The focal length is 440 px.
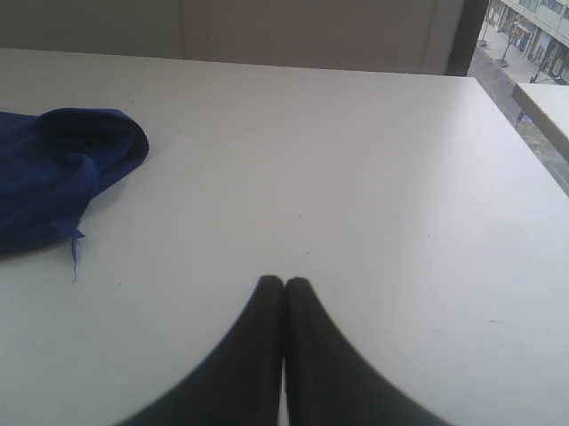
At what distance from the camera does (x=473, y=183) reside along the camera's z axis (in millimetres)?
457

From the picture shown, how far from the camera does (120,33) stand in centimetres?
80.2

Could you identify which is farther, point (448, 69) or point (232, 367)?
point (448, 69)

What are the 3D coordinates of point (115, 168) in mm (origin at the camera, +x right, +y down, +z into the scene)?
(-167, -26, 437)

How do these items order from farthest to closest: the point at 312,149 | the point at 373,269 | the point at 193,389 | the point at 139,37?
the point at 139,37, the point at 312,149, the point at 373,269, the point at 193,389

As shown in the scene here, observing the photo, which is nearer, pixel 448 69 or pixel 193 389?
pixel 193 389

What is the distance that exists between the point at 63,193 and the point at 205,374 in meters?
0.343

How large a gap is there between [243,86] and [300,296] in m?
0.581

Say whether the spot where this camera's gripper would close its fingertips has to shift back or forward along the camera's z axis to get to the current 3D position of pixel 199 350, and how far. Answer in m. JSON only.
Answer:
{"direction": "forward", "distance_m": 0.167}

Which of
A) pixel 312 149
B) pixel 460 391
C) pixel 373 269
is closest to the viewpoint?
pixel 460 391

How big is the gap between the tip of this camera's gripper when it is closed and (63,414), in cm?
20.3

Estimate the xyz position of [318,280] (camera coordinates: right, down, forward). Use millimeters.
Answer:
(27, 67, 339)

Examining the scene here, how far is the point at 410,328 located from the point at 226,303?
0.130 m

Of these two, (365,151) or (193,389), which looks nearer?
(193,389)

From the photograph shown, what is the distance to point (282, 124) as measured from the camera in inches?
21.74

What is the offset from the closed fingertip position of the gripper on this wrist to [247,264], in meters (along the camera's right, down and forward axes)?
(-0.028, 0.024, 0.231)

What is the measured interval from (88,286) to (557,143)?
0.561 m

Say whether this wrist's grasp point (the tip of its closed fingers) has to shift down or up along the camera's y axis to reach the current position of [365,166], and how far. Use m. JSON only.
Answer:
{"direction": "up", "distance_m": 0.062}

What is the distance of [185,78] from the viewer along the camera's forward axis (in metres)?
0.670

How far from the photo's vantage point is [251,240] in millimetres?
374

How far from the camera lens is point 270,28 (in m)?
0.803

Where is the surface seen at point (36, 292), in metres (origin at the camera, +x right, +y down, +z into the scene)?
(-0.179, 0.072, 0.322)

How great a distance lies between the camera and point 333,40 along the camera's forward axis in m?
0.823

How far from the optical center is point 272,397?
0.220 feet

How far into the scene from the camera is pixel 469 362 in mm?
285

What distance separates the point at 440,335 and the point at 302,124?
0.324 metres

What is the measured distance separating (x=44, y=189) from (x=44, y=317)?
13.0cm
